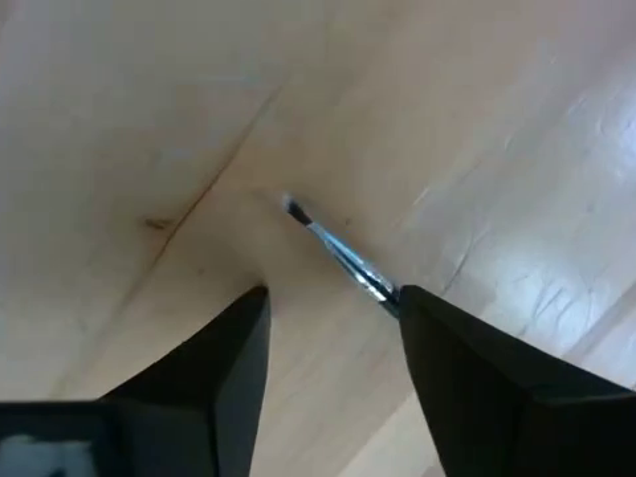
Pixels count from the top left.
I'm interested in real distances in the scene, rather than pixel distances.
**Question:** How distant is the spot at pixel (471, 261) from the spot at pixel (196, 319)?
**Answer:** approx. 0.076 m

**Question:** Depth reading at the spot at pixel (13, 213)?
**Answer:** approx. 0.084 m

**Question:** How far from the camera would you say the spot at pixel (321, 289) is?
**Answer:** approx. 0.112 m

